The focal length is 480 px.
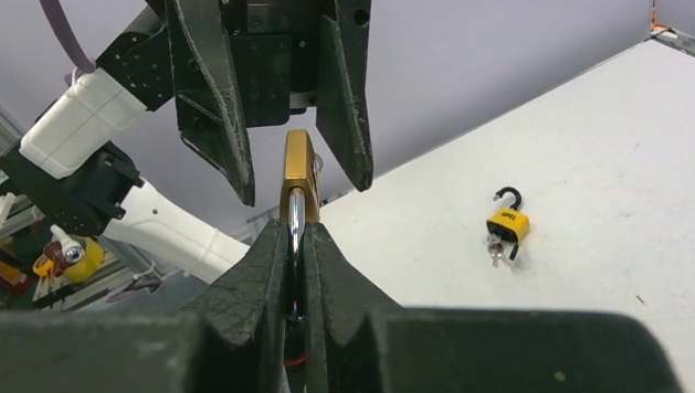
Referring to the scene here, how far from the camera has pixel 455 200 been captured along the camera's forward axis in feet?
2.548

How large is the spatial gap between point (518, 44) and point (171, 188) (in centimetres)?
65.4

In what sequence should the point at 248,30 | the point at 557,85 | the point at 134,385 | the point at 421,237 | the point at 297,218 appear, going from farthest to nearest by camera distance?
the point at 557,85 → the point at 421,237 → the point at 248,30 → the point at 297,218 → the point at 134,385

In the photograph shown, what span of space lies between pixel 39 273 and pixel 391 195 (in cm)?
79.3

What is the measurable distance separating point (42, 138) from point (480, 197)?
0.600m

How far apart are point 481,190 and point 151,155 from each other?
1.757 ft

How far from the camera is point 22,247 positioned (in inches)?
57.65

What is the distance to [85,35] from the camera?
613 mm

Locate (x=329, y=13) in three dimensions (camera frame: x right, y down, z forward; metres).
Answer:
(-0.009, -0.087, 0.225)

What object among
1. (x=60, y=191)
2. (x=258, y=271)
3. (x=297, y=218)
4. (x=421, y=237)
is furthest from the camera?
(x=421, y=237)

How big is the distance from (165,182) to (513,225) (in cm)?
55.9

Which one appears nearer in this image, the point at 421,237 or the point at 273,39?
the point at 273,39

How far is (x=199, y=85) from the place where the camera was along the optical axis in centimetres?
22.2

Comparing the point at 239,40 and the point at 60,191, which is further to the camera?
the point at 60,191

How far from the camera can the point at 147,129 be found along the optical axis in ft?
2.424

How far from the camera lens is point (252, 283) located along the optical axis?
0.092 meters

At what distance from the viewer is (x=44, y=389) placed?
30 mm

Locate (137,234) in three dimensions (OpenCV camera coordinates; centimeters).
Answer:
(-23.4, 4.3, 51.9)

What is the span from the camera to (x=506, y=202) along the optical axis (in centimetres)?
73.8

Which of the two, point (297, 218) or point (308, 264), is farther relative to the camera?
point (297, 218)

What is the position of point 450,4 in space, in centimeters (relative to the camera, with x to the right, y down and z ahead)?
(16.3, -30.6, 76.3)

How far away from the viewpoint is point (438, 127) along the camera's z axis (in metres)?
0.902

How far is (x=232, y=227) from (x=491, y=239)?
1.547 feet
